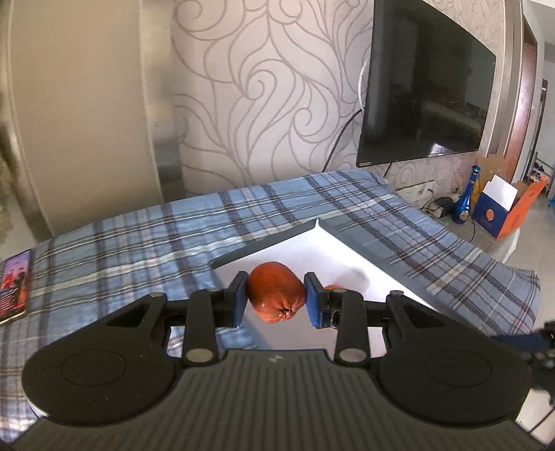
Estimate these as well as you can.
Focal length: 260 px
Query: how wide the wrinkled red fruit at pixel <276, 293> is?
Result: 34 millimetres
Query: What's the distance from my viewpoint to the TV?
Result: 620 millimetres
Query: Could you estimate how far the plaid cloth is from the camera?
Result: 309 millimetres
